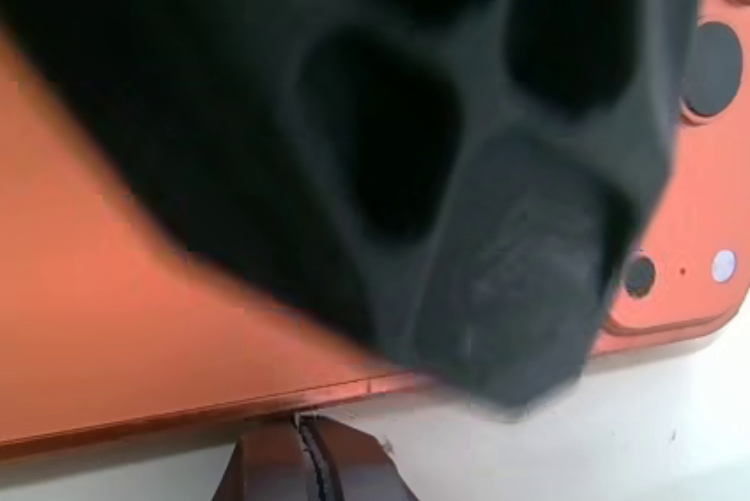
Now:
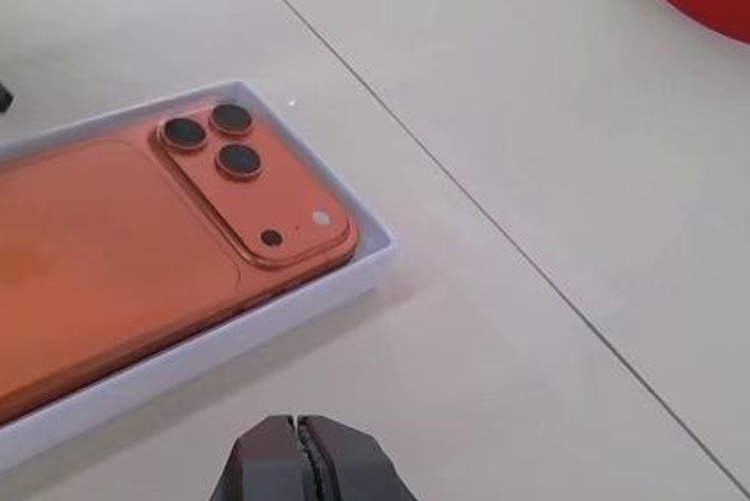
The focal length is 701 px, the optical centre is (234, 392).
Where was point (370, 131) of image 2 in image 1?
out of view
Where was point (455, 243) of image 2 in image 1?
out of view
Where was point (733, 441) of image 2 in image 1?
out of view
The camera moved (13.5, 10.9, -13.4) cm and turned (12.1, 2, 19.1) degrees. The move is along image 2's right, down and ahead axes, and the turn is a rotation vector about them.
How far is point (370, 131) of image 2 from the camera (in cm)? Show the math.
Same point in image 1: out of view, so can't triangulate
Depth by eye: about 29.6 cm
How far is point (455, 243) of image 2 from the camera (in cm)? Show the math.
Same point in image 1: out of view, so can't triangulate
Depth by eye: about 26.6 cm
